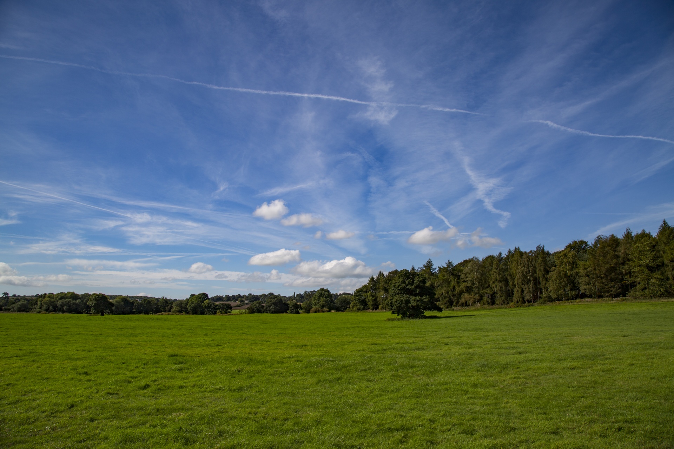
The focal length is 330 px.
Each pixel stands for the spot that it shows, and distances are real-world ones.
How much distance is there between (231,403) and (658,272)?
101 meters

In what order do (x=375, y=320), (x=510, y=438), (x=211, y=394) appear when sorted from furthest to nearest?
(x=375, y=320), (x=211, y=394), (x=510, y=438)

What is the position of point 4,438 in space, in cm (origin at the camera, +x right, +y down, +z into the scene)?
(-919, 591, 909)

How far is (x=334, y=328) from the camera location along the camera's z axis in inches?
1849

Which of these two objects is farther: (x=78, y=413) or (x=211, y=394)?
(x=211, y=394)

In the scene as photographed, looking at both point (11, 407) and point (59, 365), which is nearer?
point (11, 407)

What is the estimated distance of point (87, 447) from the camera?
8.74 metres

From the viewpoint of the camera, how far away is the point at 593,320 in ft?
134

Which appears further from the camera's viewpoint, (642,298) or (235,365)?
(642,298)

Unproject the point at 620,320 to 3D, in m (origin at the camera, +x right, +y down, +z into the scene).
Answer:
(33.23, 11.30, 38.56)

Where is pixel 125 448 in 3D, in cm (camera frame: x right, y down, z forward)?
(-556, 590, 864)

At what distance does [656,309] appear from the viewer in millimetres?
52875

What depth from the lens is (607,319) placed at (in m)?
41.6

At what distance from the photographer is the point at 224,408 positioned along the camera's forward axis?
11602 mm

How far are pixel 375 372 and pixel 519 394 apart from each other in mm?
6689

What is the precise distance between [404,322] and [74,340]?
43254 millimetres

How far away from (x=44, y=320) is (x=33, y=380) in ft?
206

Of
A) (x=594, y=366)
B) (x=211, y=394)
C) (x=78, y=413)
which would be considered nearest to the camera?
(x=78, y=413)

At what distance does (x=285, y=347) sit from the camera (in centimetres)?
2631

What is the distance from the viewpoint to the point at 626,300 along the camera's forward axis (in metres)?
76.4

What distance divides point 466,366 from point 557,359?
5.29 m

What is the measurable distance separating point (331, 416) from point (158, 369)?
11.8 m

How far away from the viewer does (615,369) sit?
15.3 metres
